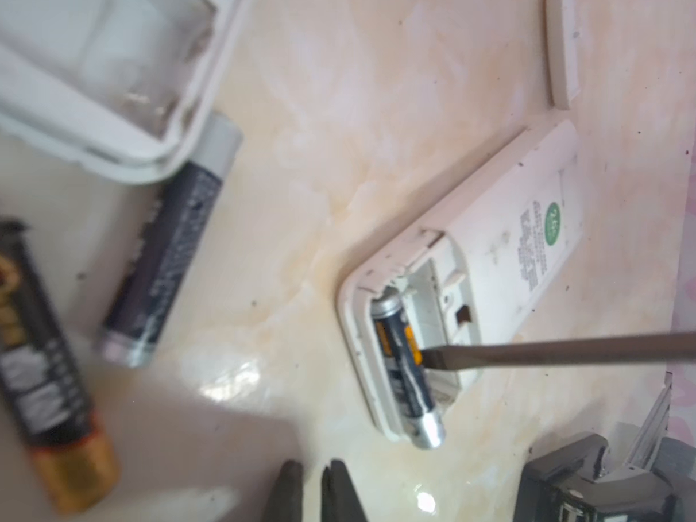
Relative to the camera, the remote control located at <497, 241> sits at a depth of 0.13 m.
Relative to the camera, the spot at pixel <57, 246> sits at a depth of 0.06 m.
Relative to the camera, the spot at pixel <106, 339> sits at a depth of 0.06 m.
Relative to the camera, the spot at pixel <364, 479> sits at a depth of 0.12 m.
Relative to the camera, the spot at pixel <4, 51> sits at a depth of 0.04 m.
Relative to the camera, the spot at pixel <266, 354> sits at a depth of 0.09 m.
